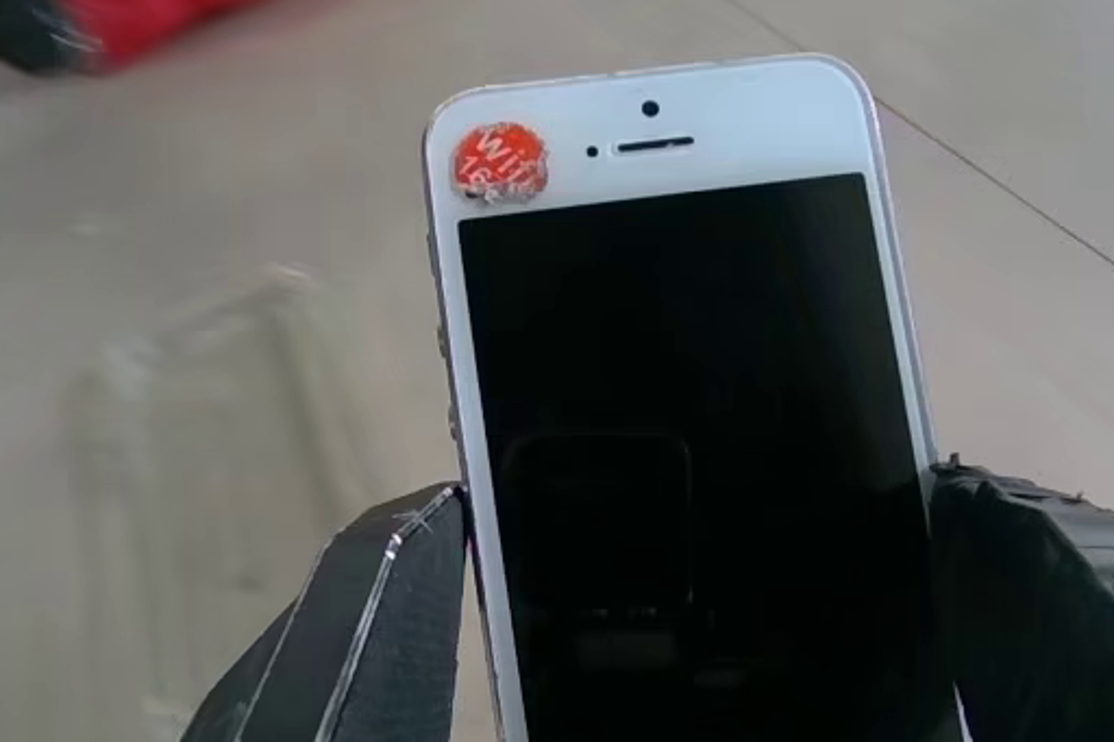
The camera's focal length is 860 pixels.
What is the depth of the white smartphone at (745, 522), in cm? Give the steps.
True span ~ 5.2 cm
Edge pixels: (477, 561), (922, 497)
Span in pixels = sqrt((922 - 477)**2 + (561 - 497)**2) = 450 px
Distance = focal length * true span / span in pixels = 860 * 5.2 / 450 = 9.9 cm
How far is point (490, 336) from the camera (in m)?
0.11
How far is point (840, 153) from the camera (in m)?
0.11
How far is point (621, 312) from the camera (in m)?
0.11
